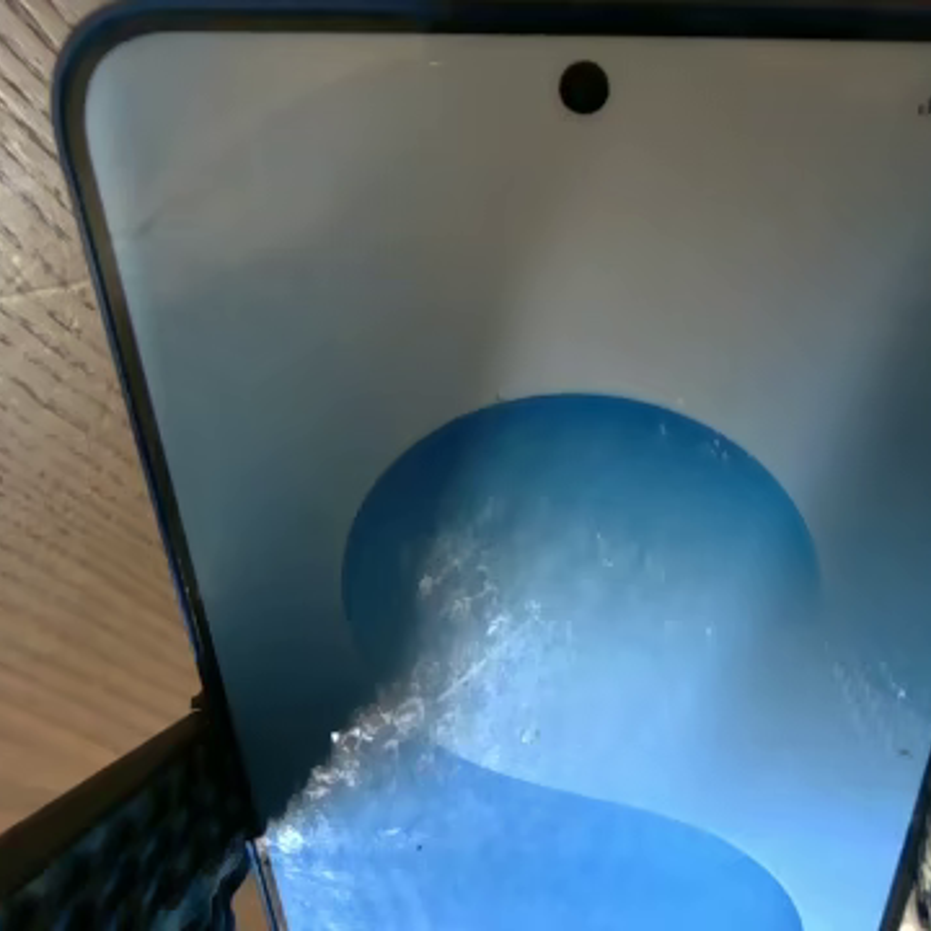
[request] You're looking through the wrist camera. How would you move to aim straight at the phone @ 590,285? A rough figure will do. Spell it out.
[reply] right zero centimetres, then up six centimetres
